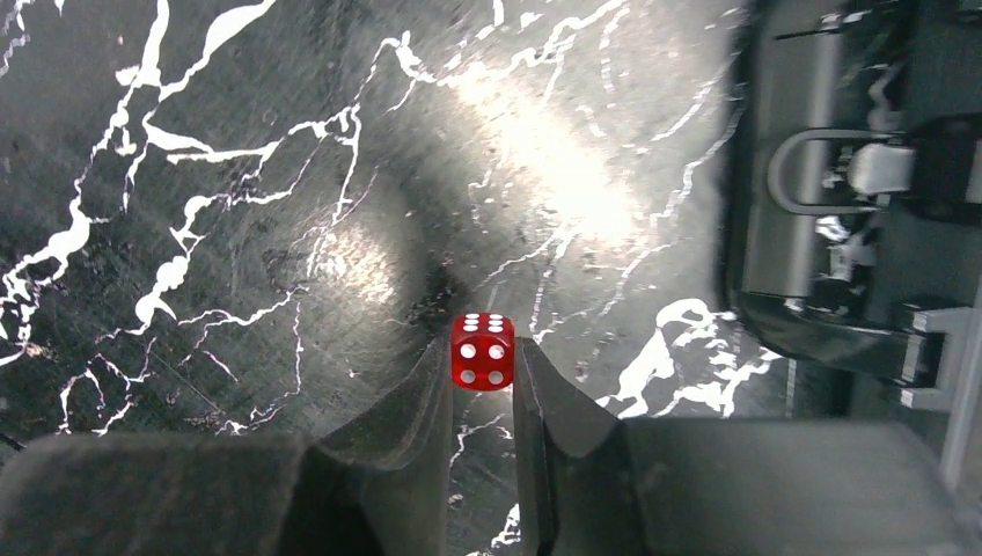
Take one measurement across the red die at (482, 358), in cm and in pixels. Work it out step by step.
Physical span ≈ 2.1 cm
Edges: (482, 314), (482, 389)
Span in the image = 389 − 314 = 75 px
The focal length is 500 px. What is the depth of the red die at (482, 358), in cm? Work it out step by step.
Depth = focal length × physical span ÷ span in the image = 500 × 2.1 ÷ 75 = 14.0 cm
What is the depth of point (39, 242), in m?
0.171
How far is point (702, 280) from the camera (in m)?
0.201
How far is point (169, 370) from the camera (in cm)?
18.6
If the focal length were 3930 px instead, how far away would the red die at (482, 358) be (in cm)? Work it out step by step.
Depth = focal length × physical span ÷ span in the image = 3930 × 2.1 ÷ 75 = 110.0 cm
